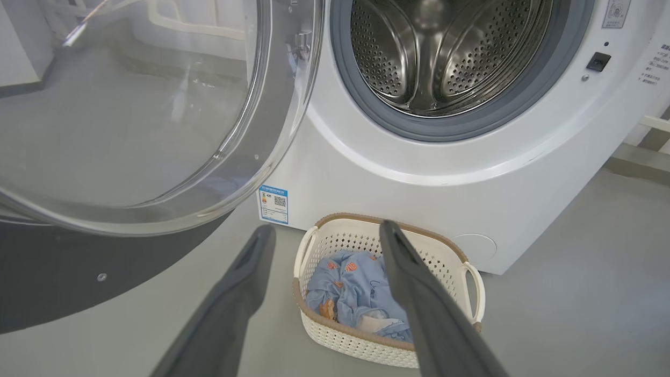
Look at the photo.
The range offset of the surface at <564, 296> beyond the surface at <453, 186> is 11.7 cm.
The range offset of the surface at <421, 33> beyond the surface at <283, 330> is 10.5 cm.
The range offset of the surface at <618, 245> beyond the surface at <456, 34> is 17.1 cm.
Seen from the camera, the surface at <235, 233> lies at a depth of 60.0 cm.
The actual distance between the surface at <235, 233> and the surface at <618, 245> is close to 103.7 cm.
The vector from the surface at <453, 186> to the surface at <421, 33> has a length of 35.3 cm.
